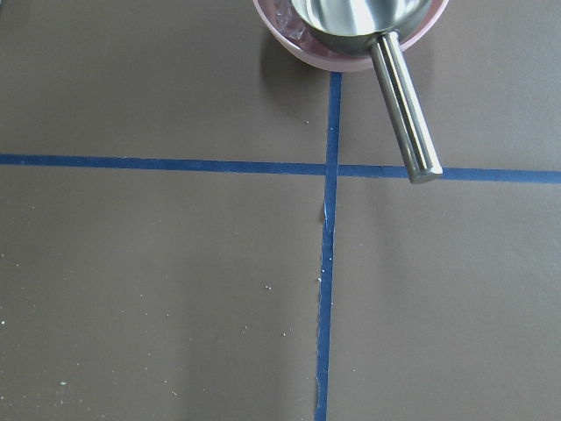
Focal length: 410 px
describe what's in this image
A shiny metal scoop with a straight handle rests over a pink bowl at the top edge, on a grey-brown surface with dark blue lines crossing it.

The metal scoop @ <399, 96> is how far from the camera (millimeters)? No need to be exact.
approx. 245 mm

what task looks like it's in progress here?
It looks like a setup for picking up or placing a metal scoop at a pink bowl, though no gripper is visible to confirm it.

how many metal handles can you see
There is one metal handle.

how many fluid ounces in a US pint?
16 US fluid ounces

